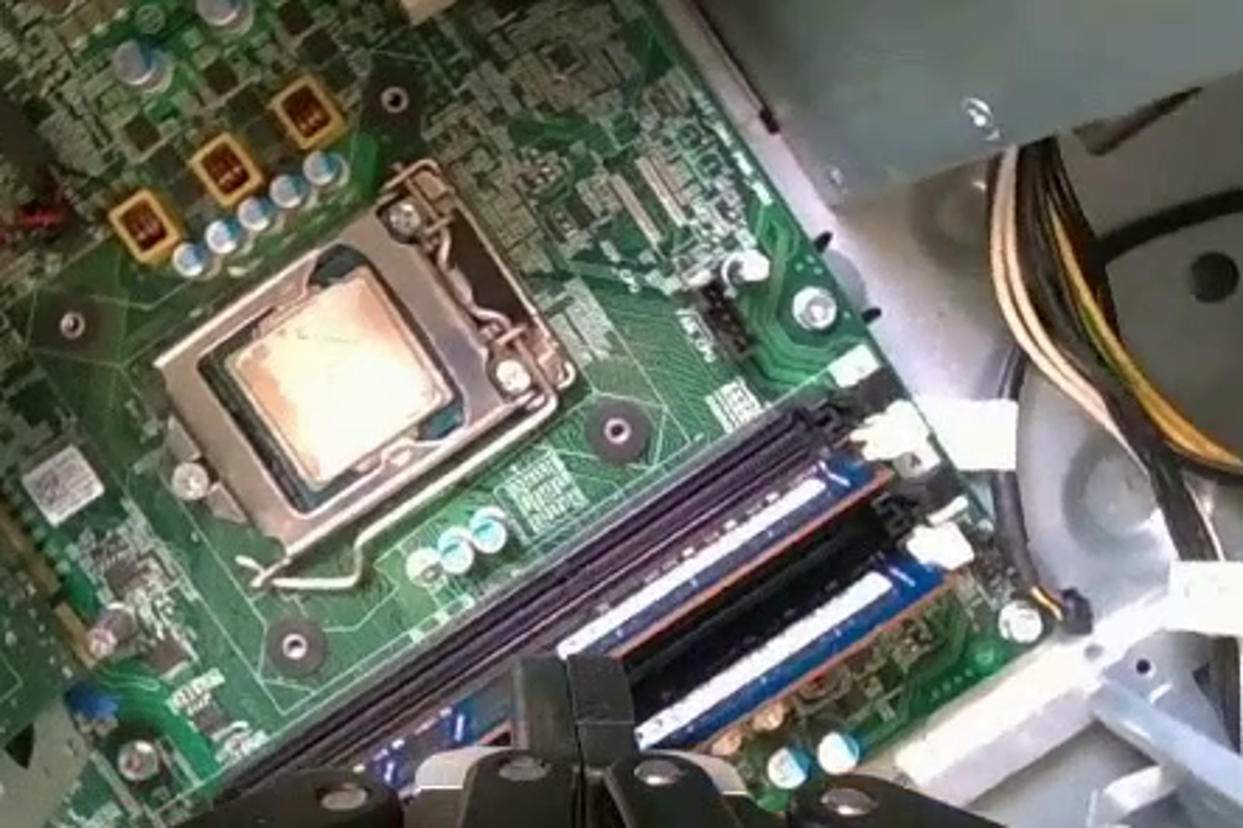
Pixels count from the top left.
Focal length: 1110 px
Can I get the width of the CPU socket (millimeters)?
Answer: 50 mm.
